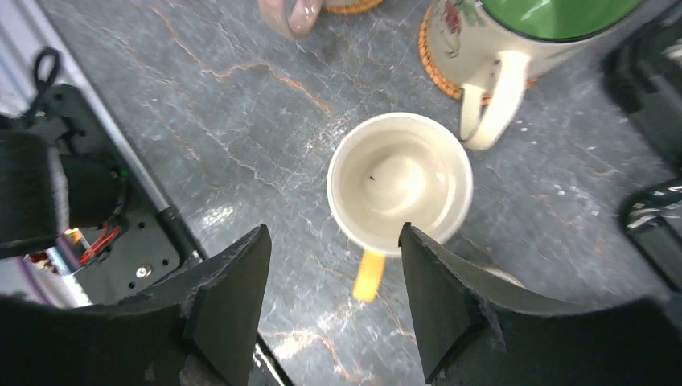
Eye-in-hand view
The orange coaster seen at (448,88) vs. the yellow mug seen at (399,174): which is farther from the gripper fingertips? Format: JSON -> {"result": "orange coaster"}
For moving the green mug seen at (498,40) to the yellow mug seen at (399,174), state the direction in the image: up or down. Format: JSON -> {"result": "down"}
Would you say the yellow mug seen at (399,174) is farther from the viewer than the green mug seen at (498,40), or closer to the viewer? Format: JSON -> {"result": "farther"}
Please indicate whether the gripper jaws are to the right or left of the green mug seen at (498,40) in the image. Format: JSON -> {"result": "left"}
